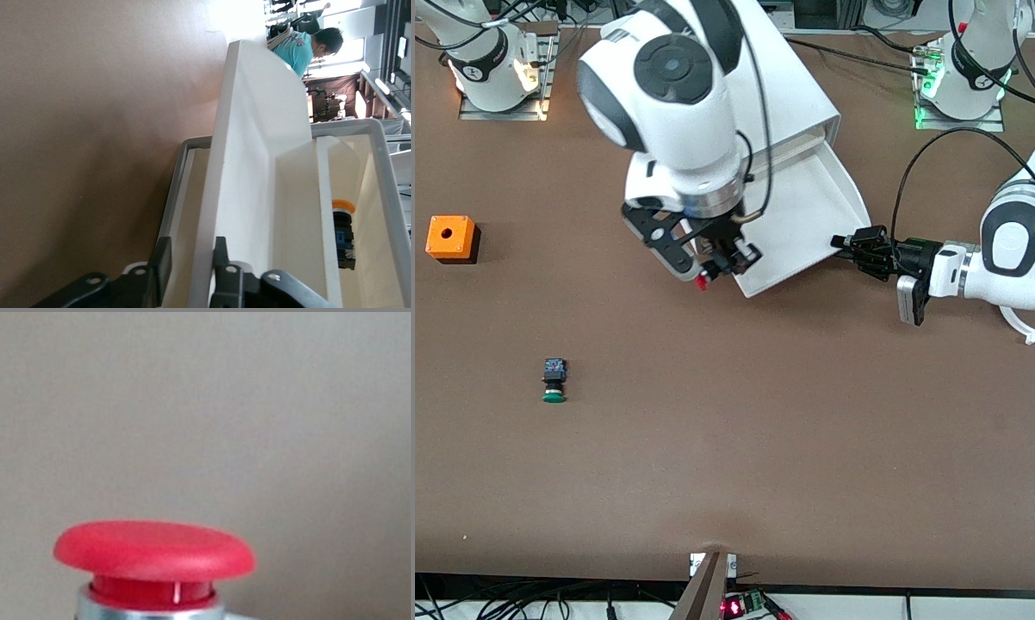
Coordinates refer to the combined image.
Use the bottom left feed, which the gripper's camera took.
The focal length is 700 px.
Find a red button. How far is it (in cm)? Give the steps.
Pixel: (152, 550)
Edge pixels: (71, 566), (253, 566)
Apparent span = 253 - 71 = 182 px
Actual span: about 3.6 cm
Depth = focal length * actual span / apparent span = 700 * 3.6 / 182 = 13.8 cm
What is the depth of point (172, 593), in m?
0.132
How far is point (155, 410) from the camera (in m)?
0.444
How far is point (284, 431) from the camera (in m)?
0.436
